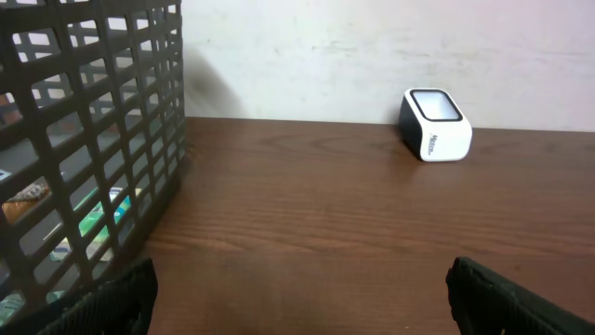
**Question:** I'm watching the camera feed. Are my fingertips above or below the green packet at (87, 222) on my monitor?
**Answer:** The fingertips appear below the green packet at (87, 222) in the photo.

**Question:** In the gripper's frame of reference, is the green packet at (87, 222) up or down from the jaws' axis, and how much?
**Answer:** Shift 2.1 inches down.

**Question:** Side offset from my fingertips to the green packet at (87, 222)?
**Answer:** 5.7 inches left, approximately.

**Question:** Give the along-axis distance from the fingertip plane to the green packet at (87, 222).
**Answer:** Roughly 3.8 inches ahead of the tips.

